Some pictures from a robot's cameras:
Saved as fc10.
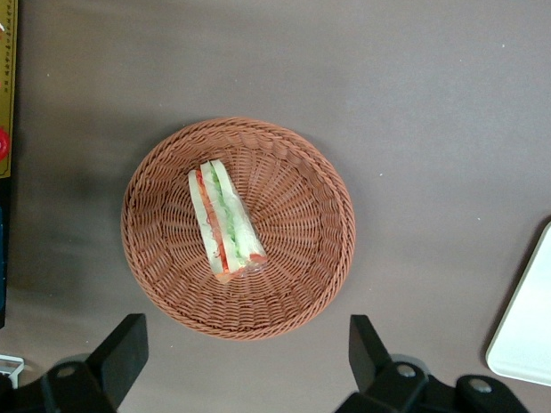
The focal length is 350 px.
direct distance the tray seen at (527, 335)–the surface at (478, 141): 0.30m
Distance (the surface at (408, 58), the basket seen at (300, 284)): 0.32m
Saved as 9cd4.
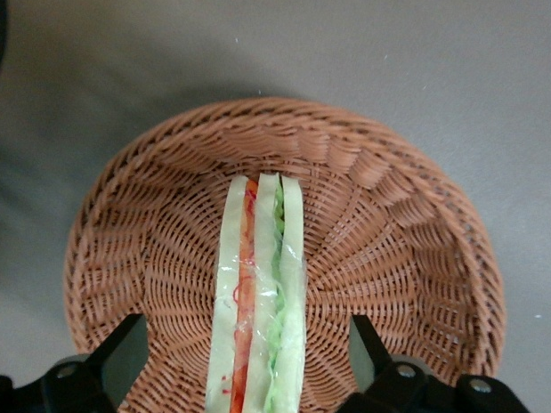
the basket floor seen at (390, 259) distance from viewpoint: 0.25m
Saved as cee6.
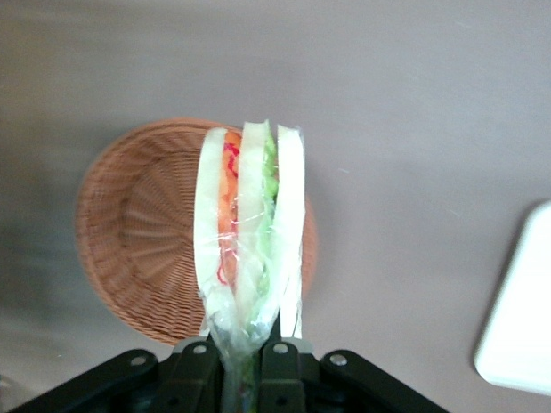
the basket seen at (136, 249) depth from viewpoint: 0.47m
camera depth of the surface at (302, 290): 0.45m
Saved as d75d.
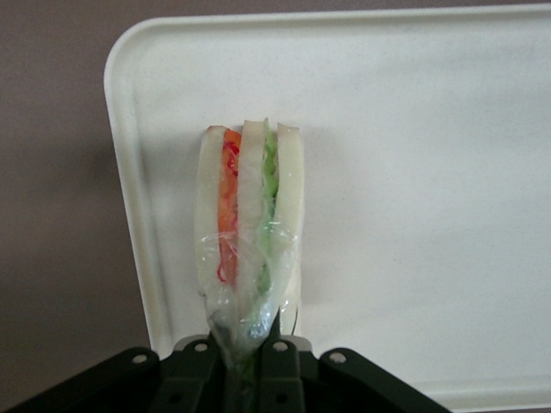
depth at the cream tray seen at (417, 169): 0.21m
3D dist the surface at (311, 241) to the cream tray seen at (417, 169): 0.08m
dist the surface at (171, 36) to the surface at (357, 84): 0.10m
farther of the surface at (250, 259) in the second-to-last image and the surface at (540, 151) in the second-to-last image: the surface at (540, 151) in the second-to-last image
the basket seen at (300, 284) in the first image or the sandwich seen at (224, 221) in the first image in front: the sandwich
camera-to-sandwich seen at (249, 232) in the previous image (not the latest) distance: 0.13m
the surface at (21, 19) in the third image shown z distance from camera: 0.42m
